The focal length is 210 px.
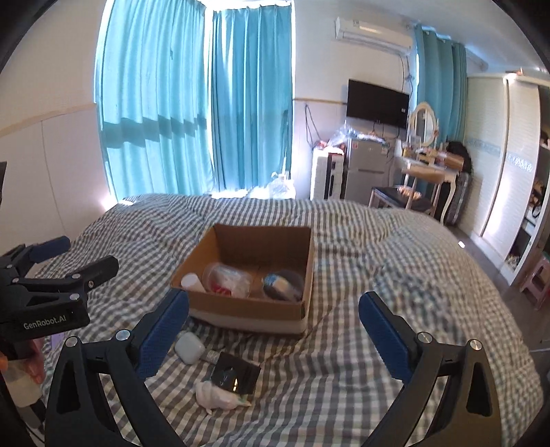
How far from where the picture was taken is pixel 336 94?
72.10 inches

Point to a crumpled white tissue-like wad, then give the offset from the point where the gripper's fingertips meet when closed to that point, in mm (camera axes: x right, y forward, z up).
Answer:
[216,395], offset (-78, 80, -180)

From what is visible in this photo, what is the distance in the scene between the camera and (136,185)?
44.67 inches

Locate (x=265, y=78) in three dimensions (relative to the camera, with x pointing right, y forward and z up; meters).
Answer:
(-0.102, 1.882, 1.666)

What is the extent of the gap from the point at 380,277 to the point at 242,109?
228.6 cm

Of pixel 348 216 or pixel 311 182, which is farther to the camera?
pixel 311 182

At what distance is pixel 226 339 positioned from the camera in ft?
1.11

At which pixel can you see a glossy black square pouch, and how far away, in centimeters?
[235, 376], 23.2 centimeters

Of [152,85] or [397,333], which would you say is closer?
[397,333]

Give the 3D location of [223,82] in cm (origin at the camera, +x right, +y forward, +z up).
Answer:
(-57.0, 188.3, 165.7)

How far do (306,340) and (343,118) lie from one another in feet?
7.36

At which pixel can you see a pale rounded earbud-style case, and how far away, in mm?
[189,347], 284 mm

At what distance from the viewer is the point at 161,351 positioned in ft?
0.23

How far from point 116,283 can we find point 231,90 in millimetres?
2327

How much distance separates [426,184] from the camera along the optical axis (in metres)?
2.10

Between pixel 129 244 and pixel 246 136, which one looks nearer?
pixel 129 244

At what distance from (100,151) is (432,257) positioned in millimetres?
1345

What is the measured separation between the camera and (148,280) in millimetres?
384

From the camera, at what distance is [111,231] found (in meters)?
0.52

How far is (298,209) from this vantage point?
698mm
